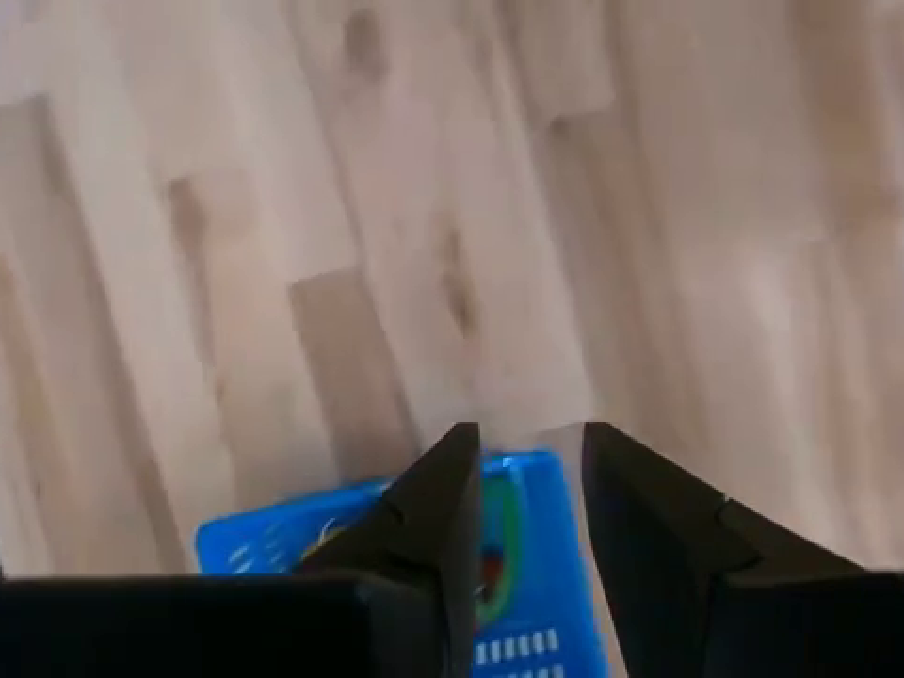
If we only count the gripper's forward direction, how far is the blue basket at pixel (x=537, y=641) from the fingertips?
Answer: Roughly 12.7 cm ahead of the tips.
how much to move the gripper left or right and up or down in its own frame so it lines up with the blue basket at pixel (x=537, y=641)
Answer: Move 1.3 cm to the right and 18.0 cm down.
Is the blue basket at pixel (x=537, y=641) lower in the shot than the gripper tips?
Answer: Yes.
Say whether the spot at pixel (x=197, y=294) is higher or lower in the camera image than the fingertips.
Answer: The spot at pixel (x=197, y=294) is higher in the camera image.
